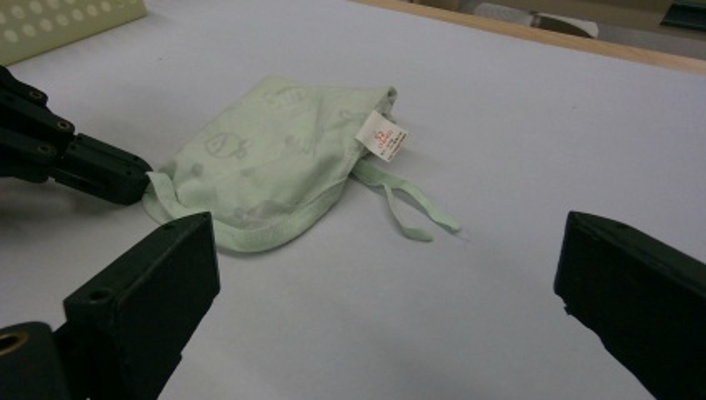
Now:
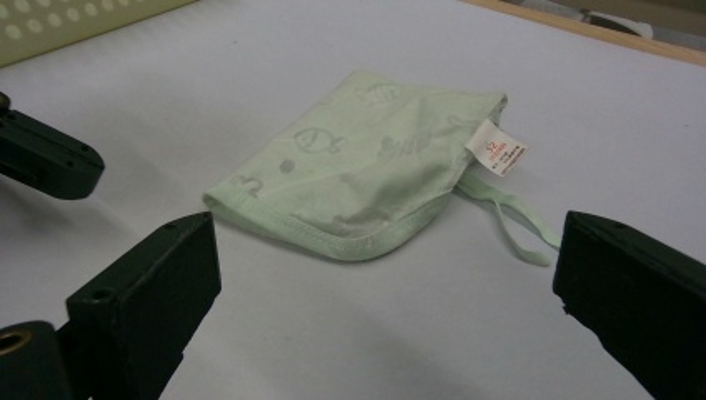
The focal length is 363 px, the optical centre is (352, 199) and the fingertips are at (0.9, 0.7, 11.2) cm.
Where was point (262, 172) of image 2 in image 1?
[175, 176]
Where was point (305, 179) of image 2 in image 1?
[213, 180]
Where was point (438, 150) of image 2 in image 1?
[331, 143]
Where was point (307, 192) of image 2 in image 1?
[214, 192]
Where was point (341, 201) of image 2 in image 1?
[244, 196]
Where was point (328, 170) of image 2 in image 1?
[235, 171]
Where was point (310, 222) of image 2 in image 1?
[216, 218]
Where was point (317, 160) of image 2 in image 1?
[224, 162]
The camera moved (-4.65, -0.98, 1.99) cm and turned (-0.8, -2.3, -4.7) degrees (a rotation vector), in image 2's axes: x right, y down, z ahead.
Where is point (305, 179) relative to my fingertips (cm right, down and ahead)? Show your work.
Match in image 1: (213, 180)
Lens distortion: small
Without the rotation = (213, 180) rotated by (0.8, 2.3, 4.7) degrees = (232, 165)
Parallax in x = 232 - 305 = -73 px
Pixels from centre = 232 - 352 = -120 px
Depth = (focal length × move right - pixels from centre × move ahead) / parallax = (363 × (-4.65) - (-120) × 1.99) / (-73) = (-1687.95 - (-238.8)) / (-73) = -1449.15 / (-73) = 19.9 cm
Right of the camera = (x - centre x) × depth / focal length = (305 - 352) × 19.9 / 363 = -2.6 cm
Down from the camera = (y - centre y) × depth / focal length = (179 - 199) × 19.9 / 363 = -1.1 cm
Offset = (right, down, depth) - fingertips = (-2.6, -1.1, 19.9) - (0.9, 0.7, 11.2) = (-3.5, -1.8, 8.7) cm
Between the fingers? no
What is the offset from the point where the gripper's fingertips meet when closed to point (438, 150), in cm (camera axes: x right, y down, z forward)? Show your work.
Match in image 1: (331, 143)
Lens distortion: small
Without the rotation = (331, 143) rotated by (0.8, 2.3, 4.7) degrees = (350, 137)
Parallax in x = 350 - 438 = -88 px
Pixels from centre = 350 - 352 = -2 px
Depth = (focal length × move right - pixels from centre × move ahead) / parallax = (363 × (-4.65) - (-2) × 1.99) / (-88) = (-1687.95 - (-3.98)) / (-88) = -1683.97 / (-88) = 19.1 cm
Right of the camera = (x - centre x) × depth / focal length = (438 - 352) × 19.1 / 363 = 4.5 cm
Down from the camera = (y - centre y) × depth / focal length = (150 - 199) × 19.1 / 363 = -2.6 cm
Offset = (right, down, depth) - fingertips = (4.5, -2.6, 19.1) - (0.9, 0.7, 11.2) = (3.6, -3.3, 7.9) cm
Between the fingers? no
